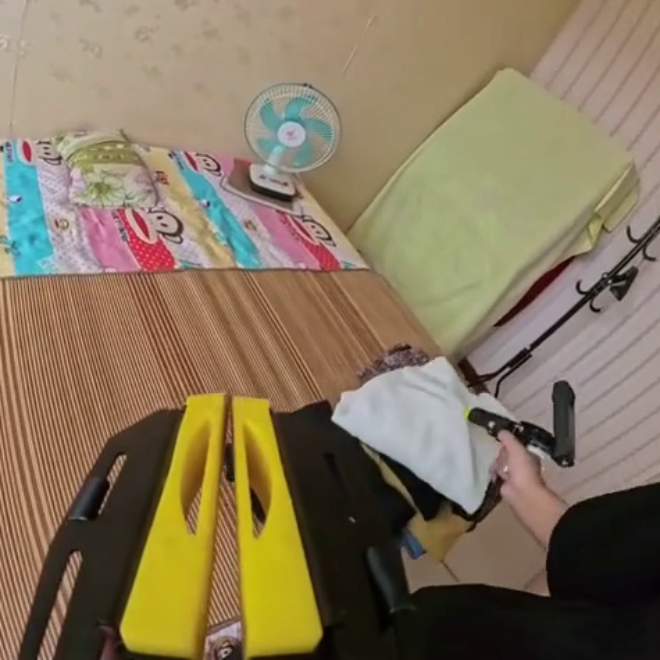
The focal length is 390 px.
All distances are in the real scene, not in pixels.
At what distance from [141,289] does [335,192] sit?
142.3 centimetres

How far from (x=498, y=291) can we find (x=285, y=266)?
121.7 centimetres

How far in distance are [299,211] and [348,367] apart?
763 mm

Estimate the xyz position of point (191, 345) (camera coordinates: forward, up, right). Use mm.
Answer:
(798, -28, -292)

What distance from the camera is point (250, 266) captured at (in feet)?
3.675

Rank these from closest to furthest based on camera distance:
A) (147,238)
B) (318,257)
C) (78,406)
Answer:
(78,406) < (147,238) < (318,257)

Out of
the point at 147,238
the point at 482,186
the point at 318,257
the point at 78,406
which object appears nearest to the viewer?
the point at 78,406

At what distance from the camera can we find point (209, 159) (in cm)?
147.7

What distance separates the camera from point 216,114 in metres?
1.381

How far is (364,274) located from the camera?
1.414 metres

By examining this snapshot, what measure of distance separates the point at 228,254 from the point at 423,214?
4.341ft

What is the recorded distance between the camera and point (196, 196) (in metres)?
1.248

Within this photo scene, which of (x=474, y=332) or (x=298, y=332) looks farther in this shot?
(x=474, y=332)

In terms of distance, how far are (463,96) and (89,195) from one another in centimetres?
189.8

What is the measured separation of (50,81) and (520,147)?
201.4cm

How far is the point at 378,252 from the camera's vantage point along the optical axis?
2.228 meters

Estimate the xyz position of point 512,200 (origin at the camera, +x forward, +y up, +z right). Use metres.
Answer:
(1.877, 0.655, 0.920)

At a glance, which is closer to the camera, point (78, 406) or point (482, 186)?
point (78, 406)

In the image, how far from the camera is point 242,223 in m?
1.270

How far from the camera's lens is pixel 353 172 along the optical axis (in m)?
1.979

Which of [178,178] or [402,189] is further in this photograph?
[402,189]

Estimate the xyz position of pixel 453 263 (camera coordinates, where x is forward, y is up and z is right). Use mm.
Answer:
(2036, 351, 643)

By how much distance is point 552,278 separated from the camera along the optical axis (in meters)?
2.061
